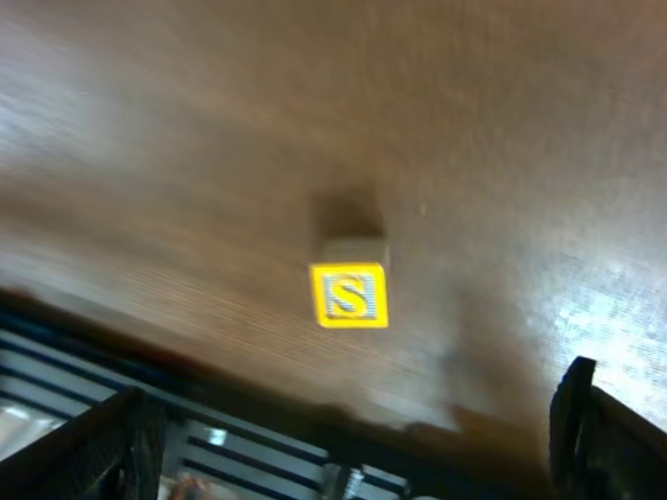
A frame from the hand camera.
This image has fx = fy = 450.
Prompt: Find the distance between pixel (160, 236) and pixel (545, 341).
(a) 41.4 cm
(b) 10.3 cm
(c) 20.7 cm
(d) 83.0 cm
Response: c

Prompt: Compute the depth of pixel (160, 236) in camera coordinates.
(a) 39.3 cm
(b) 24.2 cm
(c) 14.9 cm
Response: b

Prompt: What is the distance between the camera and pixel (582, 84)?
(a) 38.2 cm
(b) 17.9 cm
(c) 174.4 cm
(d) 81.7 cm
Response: b

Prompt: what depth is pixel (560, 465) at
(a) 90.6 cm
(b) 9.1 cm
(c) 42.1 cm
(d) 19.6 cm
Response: b

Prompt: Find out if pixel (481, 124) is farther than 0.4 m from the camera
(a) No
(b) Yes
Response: a

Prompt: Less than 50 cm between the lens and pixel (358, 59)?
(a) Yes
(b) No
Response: a

